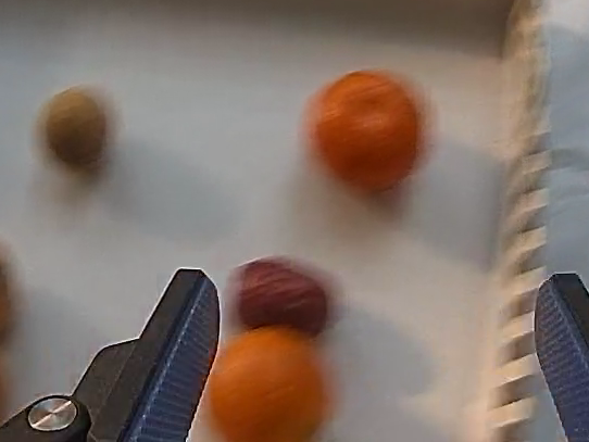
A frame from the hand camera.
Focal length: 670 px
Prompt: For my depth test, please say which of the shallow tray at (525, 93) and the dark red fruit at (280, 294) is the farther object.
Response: shallow tray

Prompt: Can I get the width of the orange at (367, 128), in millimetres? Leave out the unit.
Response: 34

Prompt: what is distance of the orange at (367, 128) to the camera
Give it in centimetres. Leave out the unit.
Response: 17.5

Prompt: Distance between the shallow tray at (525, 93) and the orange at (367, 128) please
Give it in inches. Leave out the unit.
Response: 1.9

